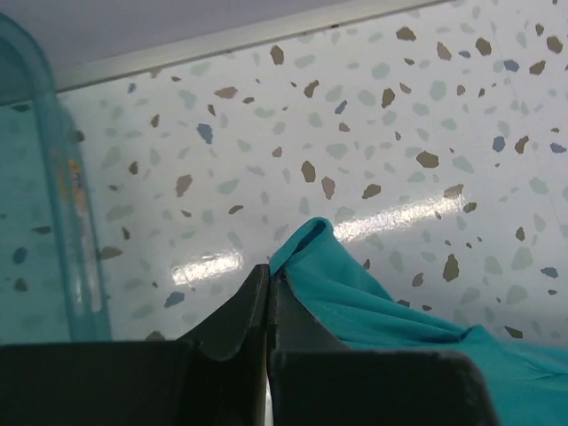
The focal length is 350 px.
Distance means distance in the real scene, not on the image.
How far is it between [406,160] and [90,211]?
11.58 inches

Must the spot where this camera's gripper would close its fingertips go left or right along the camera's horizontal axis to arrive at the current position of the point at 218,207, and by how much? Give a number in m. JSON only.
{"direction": "left", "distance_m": 0.057}

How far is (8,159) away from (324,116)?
0.977 ft

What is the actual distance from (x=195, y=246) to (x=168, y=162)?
0.08 m

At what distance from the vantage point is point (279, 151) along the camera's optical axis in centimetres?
32.2

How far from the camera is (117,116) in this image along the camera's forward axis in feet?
1.07

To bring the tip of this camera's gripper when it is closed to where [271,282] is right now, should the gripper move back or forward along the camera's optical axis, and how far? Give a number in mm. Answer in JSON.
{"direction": "back", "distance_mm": 28}

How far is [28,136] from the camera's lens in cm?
32.1

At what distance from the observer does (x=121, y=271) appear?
12.14 inches

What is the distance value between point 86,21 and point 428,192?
1.117 ft

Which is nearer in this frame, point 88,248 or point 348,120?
point 88,248

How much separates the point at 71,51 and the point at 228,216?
0.21m

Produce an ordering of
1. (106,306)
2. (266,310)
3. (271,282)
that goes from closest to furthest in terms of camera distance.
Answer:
(266,310) < (271,282) < (106,306)

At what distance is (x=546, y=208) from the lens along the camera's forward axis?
319 millimetres

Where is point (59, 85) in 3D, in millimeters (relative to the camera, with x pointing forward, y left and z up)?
(327, 221, 125)

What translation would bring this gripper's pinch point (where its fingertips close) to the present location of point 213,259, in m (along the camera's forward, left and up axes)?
(0.162, 0.060, -0.015)

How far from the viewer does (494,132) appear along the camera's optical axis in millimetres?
327

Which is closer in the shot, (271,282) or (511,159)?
(271,282)

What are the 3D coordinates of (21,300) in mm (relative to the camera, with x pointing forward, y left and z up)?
(304, 238, -75)

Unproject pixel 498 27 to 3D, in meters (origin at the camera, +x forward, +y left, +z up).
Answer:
(0.339, -0.207, 0.186)

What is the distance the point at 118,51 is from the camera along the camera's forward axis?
33.0cm

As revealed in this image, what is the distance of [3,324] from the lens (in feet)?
0.99

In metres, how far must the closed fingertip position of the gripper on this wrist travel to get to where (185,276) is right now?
0.18

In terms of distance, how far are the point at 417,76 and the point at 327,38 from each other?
95mm

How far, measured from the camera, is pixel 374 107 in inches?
12.92

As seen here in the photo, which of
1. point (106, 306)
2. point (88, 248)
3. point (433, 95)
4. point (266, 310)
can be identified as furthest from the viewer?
point (433, 95)
